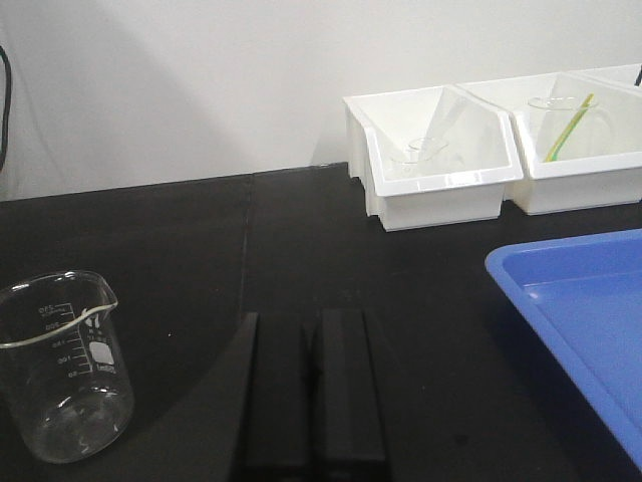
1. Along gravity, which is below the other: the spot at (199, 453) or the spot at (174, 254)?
Of the spot at (199, 453) and the spot at (174, 254), the spot at (174, 254) is lower.
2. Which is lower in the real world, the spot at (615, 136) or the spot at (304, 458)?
Of the spot at (615, 136) and the spot at (304, 458), the spot at (615, 136) is lower.
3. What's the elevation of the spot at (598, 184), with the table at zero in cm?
The spot at (598, 184) is 3.0 cm above the table.
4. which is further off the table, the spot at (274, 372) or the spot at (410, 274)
Of the spot at (274, 372) and the spot at (410, 274), the spot at (274, 372) is higher.
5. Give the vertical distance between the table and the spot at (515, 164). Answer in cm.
Measured up from the table, the spot at (515, 164) is at 6.5 cm.
